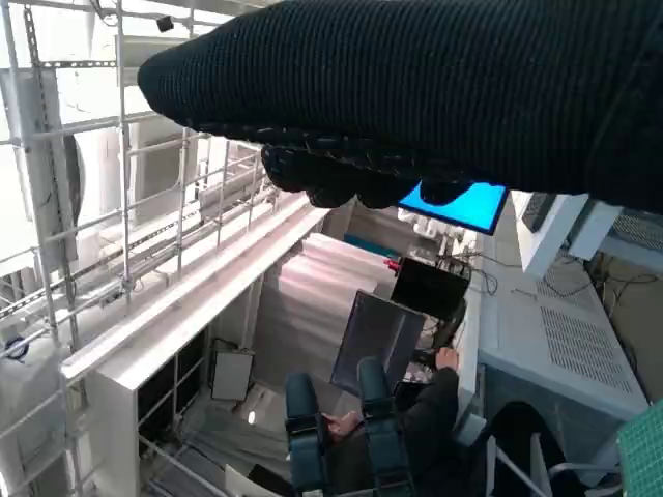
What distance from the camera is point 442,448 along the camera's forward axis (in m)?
1.407

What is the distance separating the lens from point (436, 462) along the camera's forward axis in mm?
1349

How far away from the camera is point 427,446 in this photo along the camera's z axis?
50.67 inches

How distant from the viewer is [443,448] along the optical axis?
141.0 centimetres
